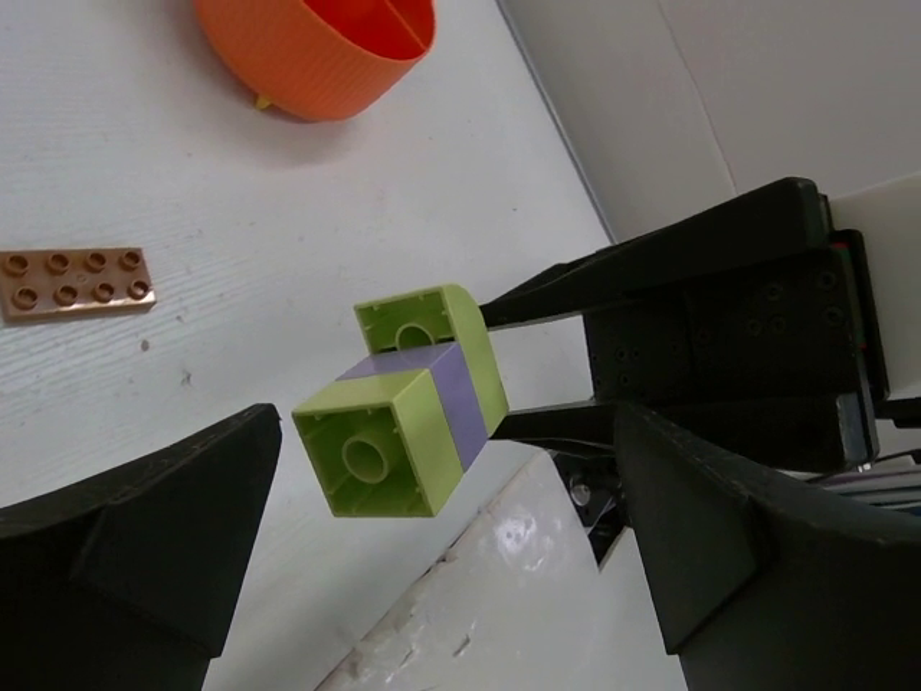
If this photo were printed on thin paper and viewed from the printed side, on which side would the round orange-red plastic dish seen at (x=318, y=58) be: left or right?
A: right
B: left
B
Compared with the spot now at the image centre, does the round orange-red plastic dish seen at (x=318, y=58) slip out of the picture earlier or later when the camera turns right?
A: earlier
B: later
A
